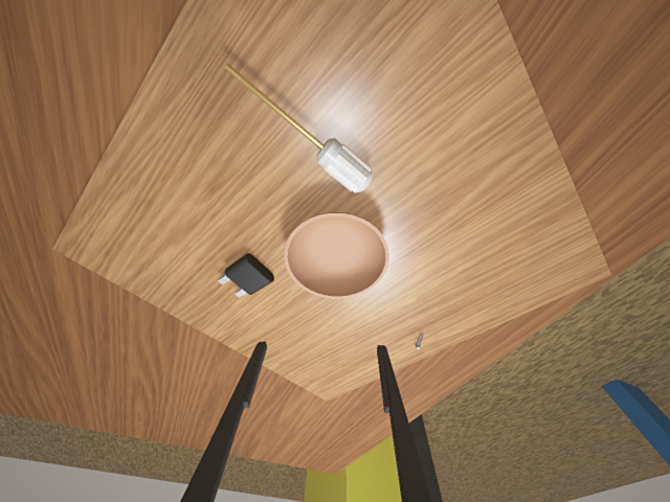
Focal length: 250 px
Query: What is the Euclidean distance between the bolt at pixel column 419, row 341 and the spot at column 660, row 47?
Result: My estimate is 11.6 in.
Query: What's the depth of the screwdriver at pixel column 329, row 154 in this frame?
Result: That's 6.8 in.
Query: Which object, the spot at column 446, row 181 or the bowl at pixel column 336, row 255, has more distance to the camera?
Result: The bowl at pixel column 336, row 255 lies farther out.
Query: How far into the scene is the plug at pixel column 247, row 275, counting from the camera?
Result: 9.5 in.
